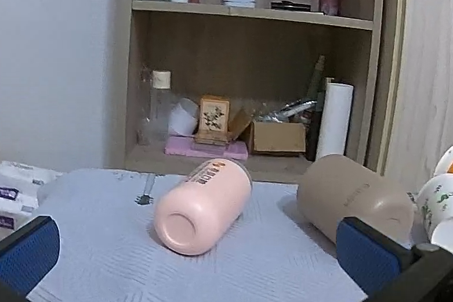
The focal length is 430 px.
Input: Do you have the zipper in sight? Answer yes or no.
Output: No
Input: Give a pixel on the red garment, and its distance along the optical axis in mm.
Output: No red garment in view, so I can't say.
